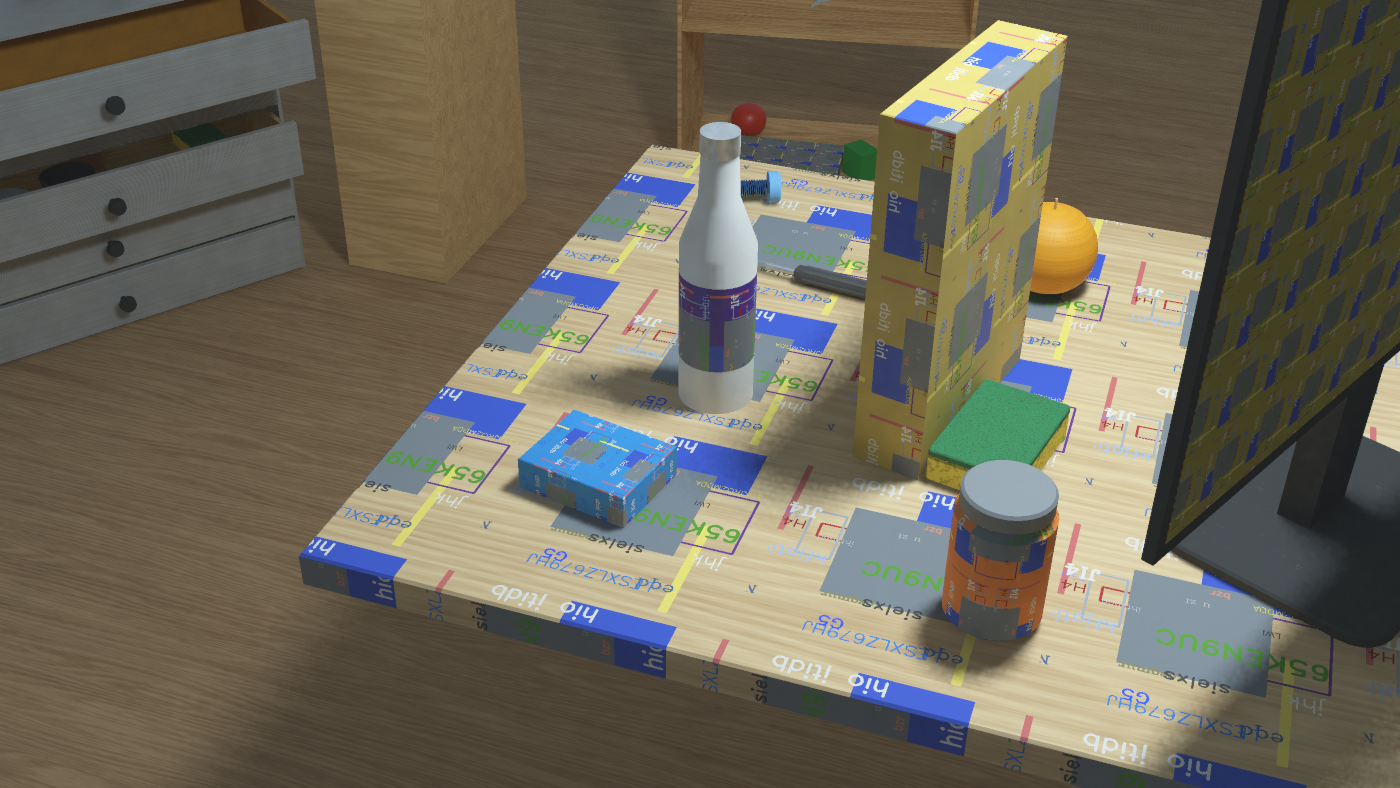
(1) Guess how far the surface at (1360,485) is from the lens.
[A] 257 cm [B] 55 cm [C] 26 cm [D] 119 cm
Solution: [D] 119 cm
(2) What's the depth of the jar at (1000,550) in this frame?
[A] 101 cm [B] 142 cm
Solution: [A] 101 cm
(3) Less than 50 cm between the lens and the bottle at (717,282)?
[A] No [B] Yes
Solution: [A] No
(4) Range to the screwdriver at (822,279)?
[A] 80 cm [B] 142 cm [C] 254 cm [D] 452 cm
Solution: [B] 142 cm
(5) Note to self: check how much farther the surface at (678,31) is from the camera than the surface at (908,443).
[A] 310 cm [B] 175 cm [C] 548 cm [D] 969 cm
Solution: [B] 175 cm
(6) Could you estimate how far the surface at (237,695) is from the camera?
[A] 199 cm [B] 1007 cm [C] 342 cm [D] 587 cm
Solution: [A] 199 cm
